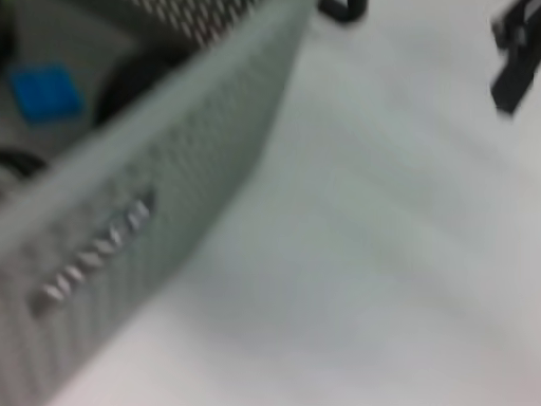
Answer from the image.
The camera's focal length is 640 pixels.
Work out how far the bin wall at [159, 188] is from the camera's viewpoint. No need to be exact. The camera is 9 inches from the bin wall at [159, 188].
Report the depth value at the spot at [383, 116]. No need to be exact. It's about 17 inches away.
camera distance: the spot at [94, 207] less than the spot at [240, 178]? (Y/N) Y
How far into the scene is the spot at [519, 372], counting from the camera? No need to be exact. It's 13 inches away.
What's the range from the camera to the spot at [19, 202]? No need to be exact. Looks like 6 inches.
